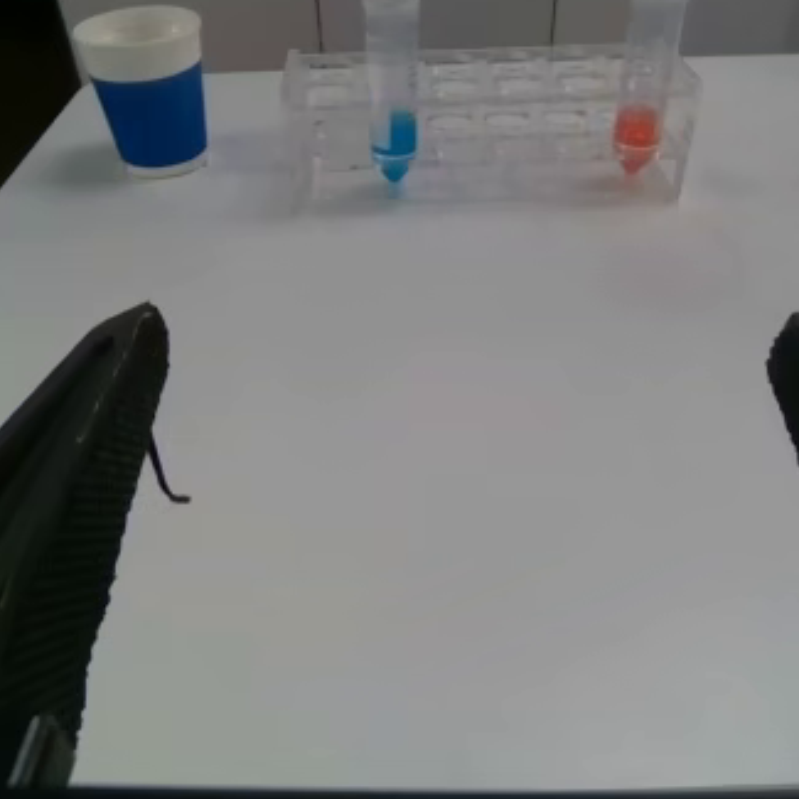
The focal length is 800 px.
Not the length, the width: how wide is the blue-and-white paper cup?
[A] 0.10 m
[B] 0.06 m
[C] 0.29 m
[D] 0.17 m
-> B
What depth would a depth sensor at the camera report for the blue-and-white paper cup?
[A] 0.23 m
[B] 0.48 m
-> B
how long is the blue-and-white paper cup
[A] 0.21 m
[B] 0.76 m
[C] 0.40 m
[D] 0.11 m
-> D
